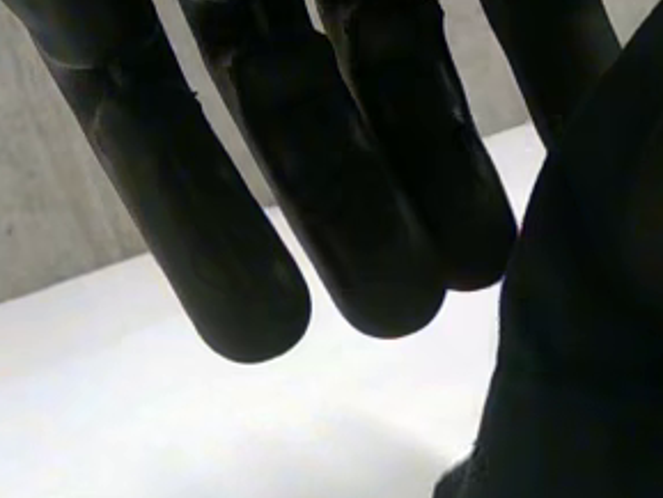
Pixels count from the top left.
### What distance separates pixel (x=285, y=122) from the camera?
The camera is 132 mm from pixel (x=285, y=122).

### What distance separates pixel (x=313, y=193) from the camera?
The camera is 131 mm from pixel (x=313, y=193).

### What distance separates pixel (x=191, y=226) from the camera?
The camera is 126 mm from pixel (x=191, y=226).

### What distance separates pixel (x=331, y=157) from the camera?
The camera is 131 mm from pixel (x=331, y=157).

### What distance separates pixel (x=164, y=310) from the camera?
The camera is 451 mm from pixel (x=164, y=310).

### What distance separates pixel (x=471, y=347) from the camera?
The camera is 303 mm from pixel (x=471, y=347).

